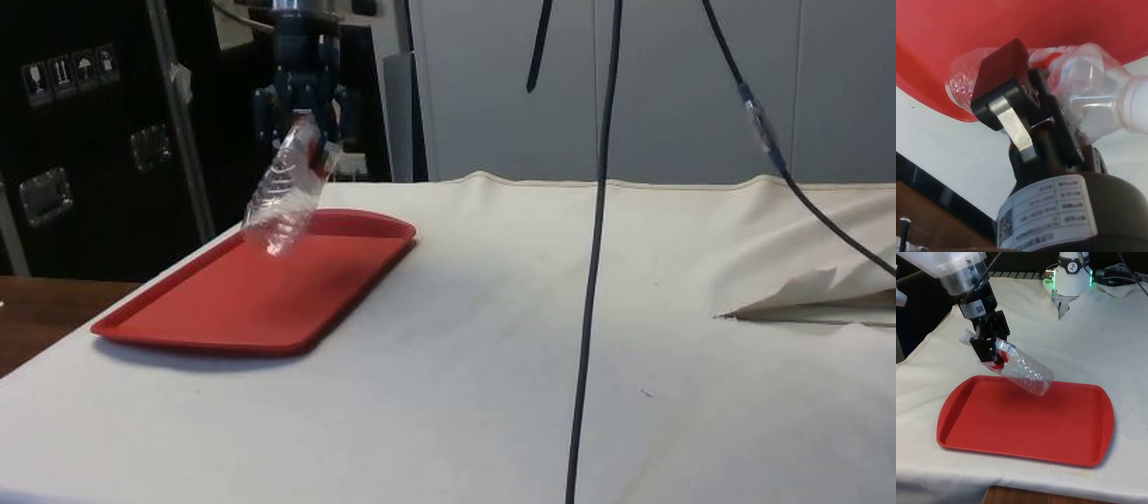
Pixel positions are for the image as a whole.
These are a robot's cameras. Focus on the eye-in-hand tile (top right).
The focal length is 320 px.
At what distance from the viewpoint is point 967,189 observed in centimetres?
70.0

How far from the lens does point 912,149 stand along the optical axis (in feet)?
2.011

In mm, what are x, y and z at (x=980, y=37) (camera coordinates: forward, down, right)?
(385, -106, -50)

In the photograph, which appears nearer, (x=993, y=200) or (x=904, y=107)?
(x=904, y=107)

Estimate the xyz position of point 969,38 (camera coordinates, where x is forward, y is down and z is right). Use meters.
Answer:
(0.389, -0.107, -0.064)

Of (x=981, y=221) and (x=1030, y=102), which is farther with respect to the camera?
(x=981, y=221)

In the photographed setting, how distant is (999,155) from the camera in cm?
57.1

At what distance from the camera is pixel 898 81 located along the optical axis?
16.94 inches

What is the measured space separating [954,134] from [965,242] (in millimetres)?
635

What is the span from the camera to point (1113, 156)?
0.506 m

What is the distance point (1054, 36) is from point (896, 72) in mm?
213

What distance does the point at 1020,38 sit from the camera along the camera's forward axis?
37.5 cm

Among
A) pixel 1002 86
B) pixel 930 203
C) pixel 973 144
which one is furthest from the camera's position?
pixel 930 203

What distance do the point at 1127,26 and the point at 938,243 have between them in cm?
102.0

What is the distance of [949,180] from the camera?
68.2 cm

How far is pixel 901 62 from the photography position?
424 mm

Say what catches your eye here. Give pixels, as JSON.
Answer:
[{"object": "white paper sticker", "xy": [1050, 210]}]

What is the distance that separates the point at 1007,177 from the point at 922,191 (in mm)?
342
